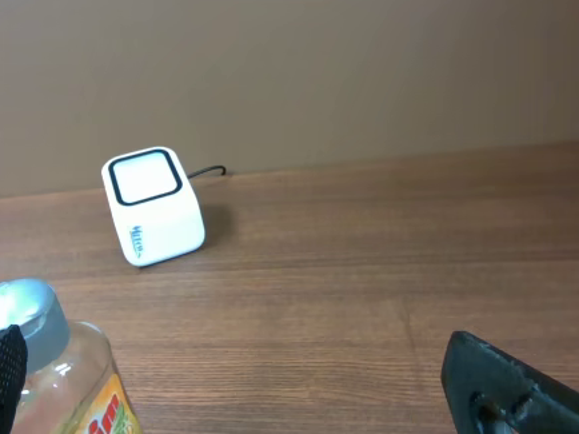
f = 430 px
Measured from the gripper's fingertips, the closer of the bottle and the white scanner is the bottle.
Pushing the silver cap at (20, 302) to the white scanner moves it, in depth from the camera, farther
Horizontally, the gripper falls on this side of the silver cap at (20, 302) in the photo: right
